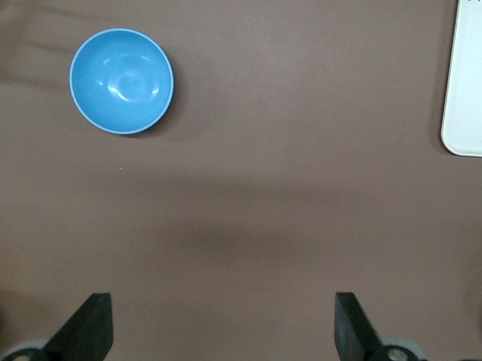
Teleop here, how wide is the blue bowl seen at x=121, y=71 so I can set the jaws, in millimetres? 131
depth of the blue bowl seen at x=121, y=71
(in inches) 20.4
